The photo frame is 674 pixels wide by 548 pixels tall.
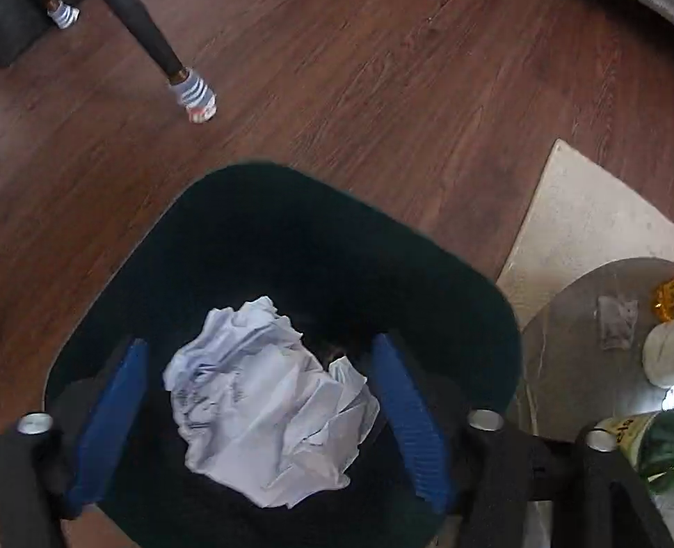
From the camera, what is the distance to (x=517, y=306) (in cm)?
50.4

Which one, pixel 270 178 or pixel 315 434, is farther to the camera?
pixel 270 178

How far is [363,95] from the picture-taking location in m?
0.623

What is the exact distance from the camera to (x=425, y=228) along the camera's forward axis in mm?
545

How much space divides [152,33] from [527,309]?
0.589 metres

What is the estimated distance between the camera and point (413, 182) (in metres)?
0.568

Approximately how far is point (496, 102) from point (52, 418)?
0.707 meters

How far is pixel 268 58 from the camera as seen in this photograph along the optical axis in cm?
65.4

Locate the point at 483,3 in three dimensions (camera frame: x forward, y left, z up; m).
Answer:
(0.718, -0.331, 0.534)

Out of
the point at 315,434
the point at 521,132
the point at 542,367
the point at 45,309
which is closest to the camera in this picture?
the point at 315,434

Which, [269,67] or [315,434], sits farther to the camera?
[269,67]

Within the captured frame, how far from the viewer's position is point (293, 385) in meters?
0.104

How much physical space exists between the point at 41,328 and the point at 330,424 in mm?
560

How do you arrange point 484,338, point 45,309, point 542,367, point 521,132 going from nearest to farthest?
1. point 484,338
2. point 542,367
3. point 45,309
4. point 521,132

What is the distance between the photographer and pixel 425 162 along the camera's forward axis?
1.901ft

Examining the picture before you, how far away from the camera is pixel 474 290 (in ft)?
0.760

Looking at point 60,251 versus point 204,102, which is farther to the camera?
point 204,102

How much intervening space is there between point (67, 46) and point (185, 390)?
95.0 centimetres

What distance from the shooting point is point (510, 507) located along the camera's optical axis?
5.8 centimetres

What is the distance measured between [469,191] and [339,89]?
25.8 centimetres

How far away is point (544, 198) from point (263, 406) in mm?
577

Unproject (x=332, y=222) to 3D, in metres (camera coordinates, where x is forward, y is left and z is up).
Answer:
(0.267, 0.003, 0.032)

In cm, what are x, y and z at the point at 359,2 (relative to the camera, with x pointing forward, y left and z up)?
(71.0, -6.4, 51.9)
